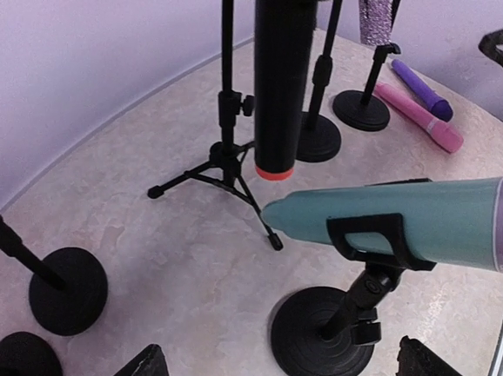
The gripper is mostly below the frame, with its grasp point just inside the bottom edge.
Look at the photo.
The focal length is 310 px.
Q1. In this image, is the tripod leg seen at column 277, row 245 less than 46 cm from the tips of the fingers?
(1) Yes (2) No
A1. 1

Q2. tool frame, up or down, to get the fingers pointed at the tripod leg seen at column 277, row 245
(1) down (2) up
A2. 1

